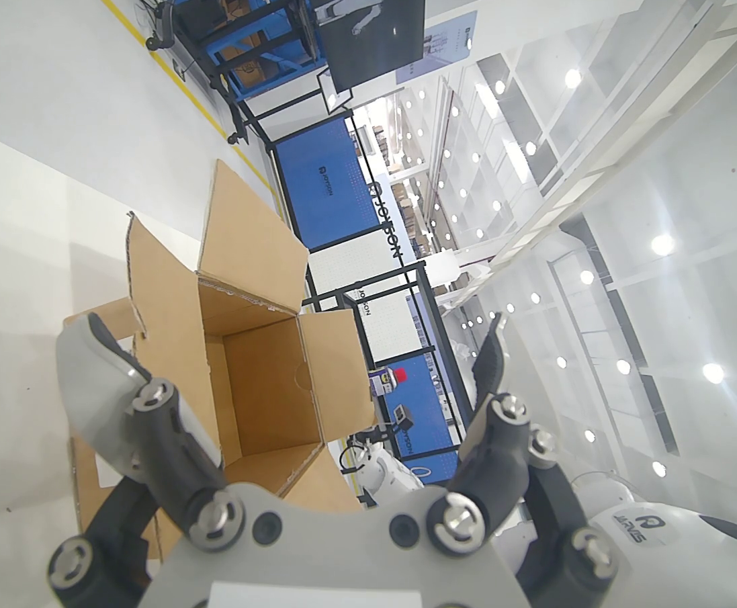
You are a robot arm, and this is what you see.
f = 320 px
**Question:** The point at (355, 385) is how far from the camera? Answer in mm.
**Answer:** Roughly 566 mm from the viewpoint.

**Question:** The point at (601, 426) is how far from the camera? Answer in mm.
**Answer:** Estimated at 5148 mm.

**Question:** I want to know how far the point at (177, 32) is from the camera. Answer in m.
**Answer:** That's 1.940 m.

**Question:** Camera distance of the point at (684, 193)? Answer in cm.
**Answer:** Somewhere near 371.4 cm.

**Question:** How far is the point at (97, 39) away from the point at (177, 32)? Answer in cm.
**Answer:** roughly 84.3 cm

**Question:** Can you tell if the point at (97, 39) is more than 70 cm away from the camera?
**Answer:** Yes

